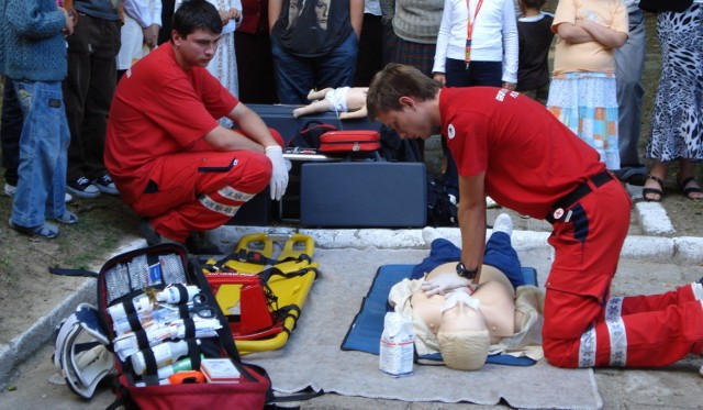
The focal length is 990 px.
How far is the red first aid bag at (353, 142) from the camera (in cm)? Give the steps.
Edge pixels: (319, 142), (380, 140)
Physical size ~ 36.3 cm
Size in pixels = sqrt((380 - 319)**2 + (142 - 140)**2) = 61 px
Depth = focal length * physical size / size in pixels = 990 * 36.3 / 61 = 589.1 cm
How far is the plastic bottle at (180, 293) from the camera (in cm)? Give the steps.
Edge pixels: (155, 299), (200, 289)
Physical size ~ 17.8 cm
Size in pixels = sqrt((200 - 155)**2 + (299 - 289)**2) = 46 px
Depth = focal length * physical size / size in pixels = 990 * 17.8 / 46 = 383.1 cm
